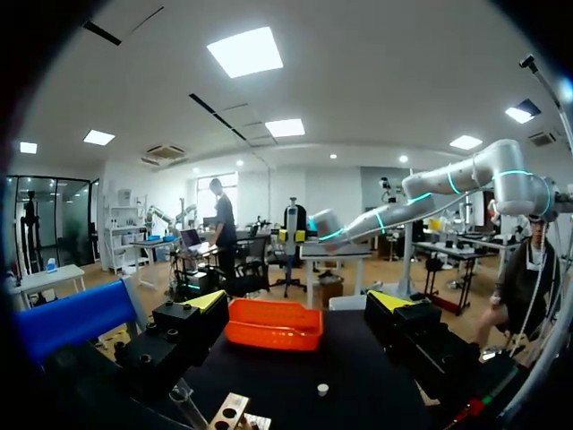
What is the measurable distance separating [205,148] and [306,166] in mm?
2804

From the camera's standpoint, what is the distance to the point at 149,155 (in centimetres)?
310.4

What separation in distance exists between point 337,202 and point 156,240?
14.799 ft

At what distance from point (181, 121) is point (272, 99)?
4.754 ft

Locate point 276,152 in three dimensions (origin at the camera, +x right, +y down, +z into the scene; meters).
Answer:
(-0.436, -1.610, 4.056)

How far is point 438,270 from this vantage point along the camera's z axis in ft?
9.969

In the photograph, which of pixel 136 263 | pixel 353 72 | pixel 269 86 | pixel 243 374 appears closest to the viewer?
pixel 243 374

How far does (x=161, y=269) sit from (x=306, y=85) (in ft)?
14.299

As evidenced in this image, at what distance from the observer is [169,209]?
471.8 cm

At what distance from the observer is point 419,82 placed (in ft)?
4.559

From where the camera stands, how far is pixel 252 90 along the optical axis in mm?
1821

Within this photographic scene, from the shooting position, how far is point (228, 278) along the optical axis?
1669mm

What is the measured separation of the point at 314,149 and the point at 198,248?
10.152 ft

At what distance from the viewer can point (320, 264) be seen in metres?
3.896

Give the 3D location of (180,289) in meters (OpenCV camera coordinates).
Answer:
(-1.437, 0.817, 1.958)

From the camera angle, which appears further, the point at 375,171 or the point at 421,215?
the point at 375,171

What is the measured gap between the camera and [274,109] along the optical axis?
235.5cm

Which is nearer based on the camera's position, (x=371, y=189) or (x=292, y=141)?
(x=292, y=141)

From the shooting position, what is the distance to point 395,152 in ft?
12.334

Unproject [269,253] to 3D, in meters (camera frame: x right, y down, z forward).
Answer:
(-0.555, 0.622, 3.930)

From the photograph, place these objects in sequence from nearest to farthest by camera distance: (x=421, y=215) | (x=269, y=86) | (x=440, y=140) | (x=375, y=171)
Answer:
(x=421, y=215) → (x=269, y=86) → (x=440, y=140) → (x=375, y=171)

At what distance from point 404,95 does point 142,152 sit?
4.875 meters

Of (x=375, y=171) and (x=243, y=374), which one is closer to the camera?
(x=243, y=374)
